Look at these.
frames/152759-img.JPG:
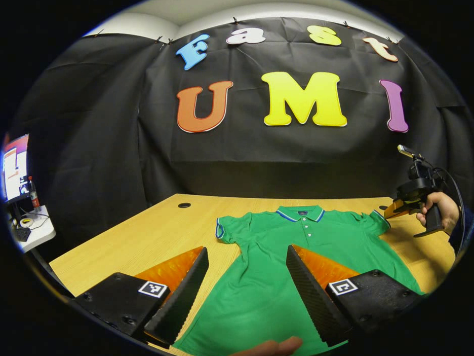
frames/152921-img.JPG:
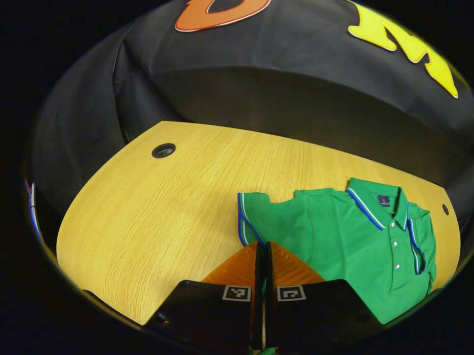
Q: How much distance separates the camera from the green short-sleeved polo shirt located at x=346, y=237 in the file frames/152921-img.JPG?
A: The z-distance from the camera to the green short-sleeved polo shirt located at x=346, y=237 in the file frames/152921-img.JPG is 15.4 centimeters.
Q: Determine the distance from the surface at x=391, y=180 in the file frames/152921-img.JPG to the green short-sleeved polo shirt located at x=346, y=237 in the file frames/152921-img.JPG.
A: The estimated distance from the green short-sleeved polo shirt located at x=346, y=237 in the file frames/152921-img.JPG to the surface at x=391, y=180 in the file frames/152921-img.JPG is 21.8 centimeters.
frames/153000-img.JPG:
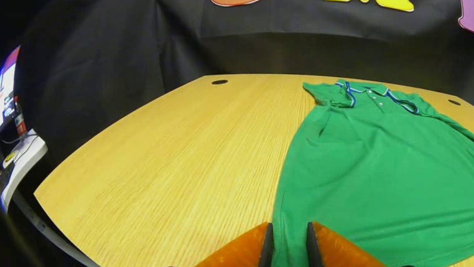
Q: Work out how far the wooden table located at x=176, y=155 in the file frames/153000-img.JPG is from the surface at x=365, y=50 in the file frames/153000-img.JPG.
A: A straight line from the wooden table located at x=176, y=155 in the file frames/153000-img.JPG to the surface at x=365, y=50 in the file frames/153000-img.JPG would be 65.6 centimeters long.
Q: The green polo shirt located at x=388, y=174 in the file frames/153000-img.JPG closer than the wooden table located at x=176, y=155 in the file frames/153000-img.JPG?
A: Yes.
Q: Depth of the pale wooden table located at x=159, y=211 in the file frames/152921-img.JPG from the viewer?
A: The camera sees the pale wooden table located at x=159, y=211 in the file frames/152921-img.JPG at a depth of 18.1 centimeters.
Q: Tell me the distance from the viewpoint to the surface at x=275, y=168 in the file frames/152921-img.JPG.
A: The estimated depth of the surface at x=275, y=168 in the file frames/152921-img.JPG from the camera is 24.7 centimeters.
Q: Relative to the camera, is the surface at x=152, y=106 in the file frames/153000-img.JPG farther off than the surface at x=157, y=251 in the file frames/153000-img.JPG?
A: Yes.
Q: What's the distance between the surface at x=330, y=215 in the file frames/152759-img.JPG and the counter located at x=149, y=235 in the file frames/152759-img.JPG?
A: The 3D distance between the surface at x=330, y=215 in the file frames/152759-img.JPG and the counter located at x=149, y=235 in the file frames/152759-img.JPG comes to 52.4 centimeters.
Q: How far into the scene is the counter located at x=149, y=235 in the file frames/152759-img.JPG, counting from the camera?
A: The counter located at x=149, y=235 in the file frames/152759-img.JPG appears at a camera distance of 37.3 centimeters.
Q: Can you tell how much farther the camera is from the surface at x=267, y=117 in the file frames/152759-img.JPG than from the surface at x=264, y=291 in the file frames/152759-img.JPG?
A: From the viewpoint, the surface at x=267, y=117 in the file frames/152759-img.JPG is farther than the surface at x=264, y=291 in the file frames/152759-img.JPG by approximately 40.3 centimeters.
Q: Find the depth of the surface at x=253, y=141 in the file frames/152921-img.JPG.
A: Relative to the camera, the surface at x=253, y=141 in the file frames/152921-img.JPG sits at a depth of 30.9 centimeters.
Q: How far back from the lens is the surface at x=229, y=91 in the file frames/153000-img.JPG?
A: From where the picture was taken, the surface at x=229, y=91 in the file frames/153000-img.JPG is about 51.7 centimeters away.
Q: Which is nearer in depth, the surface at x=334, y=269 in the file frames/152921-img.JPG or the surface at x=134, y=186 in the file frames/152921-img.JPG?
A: Of the surface at x=334, y=269 in the file frames/152921-img.JPG and the surface at x=134, y=186 in the file frames/152921-img.JPG, the camera is closer to the surface at x=334, y=269 in the file frames/152921-img.JPG.
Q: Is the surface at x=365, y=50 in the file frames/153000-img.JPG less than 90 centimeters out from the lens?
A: Yes.
